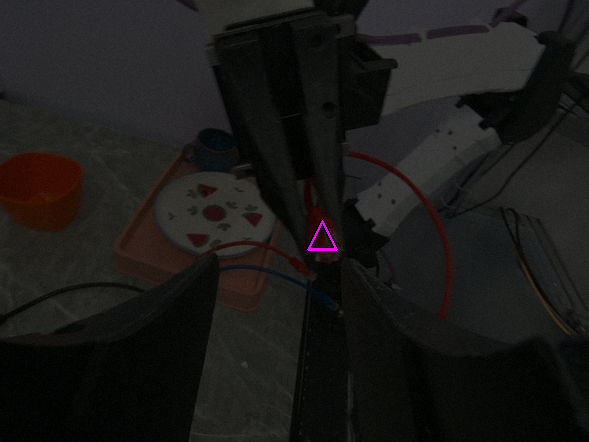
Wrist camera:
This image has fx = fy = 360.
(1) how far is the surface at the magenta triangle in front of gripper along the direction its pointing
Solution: Depth-wise, along the approach, the surface at the magenta triangle lies in front of the fingers by 23 mm.
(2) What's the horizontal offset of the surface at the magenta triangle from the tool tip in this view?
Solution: In the left-right direction, the surface at the magenta triangle is displaced from the claw by 19 mm to the right.
